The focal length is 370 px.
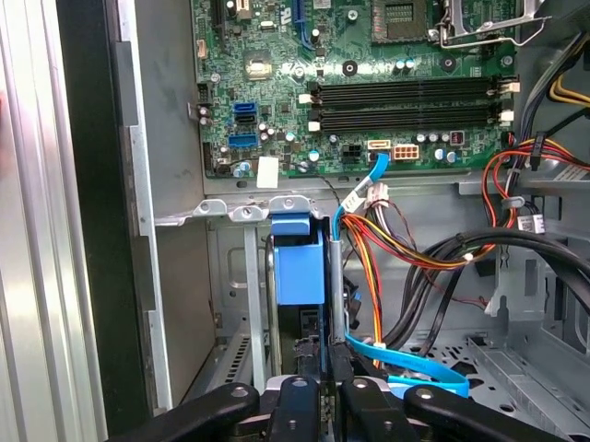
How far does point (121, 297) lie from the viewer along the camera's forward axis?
14.8cm

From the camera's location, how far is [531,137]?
10.47 inches

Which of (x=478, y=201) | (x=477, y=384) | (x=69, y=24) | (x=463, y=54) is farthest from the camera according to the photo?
(x=478, y=201)

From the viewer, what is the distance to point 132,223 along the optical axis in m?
0.15

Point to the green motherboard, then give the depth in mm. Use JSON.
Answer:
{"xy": [369, 83], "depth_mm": 282}

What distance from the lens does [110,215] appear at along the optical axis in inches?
5.66

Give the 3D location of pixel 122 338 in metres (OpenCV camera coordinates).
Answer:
(-0.072, 0.047, 0.150)

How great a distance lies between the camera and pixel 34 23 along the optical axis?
1.006ft

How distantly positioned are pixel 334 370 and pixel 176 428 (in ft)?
0.20

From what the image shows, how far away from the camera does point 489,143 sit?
0.940 ft

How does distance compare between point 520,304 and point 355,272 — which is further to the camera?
point 355,272

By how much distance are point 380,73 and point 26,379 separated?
1.385 ft

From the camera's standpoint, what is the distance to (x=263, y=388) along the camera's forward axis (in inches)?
6.75

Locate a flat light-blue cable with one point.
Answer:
(420, 363)

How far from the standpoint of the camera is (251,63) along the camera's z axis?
28.6cm

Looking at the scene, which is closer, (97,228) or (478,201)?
(97,228)

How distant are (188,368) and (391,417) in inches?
7.16

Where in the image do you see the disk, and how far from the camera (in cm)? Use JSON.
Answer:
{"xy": [300, 267], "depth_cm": 16.0}

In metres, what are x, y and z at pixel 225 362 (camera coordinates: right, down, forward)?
(-0.051, 0.101, 0.267)

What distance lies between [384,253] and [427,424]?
22.0 cm
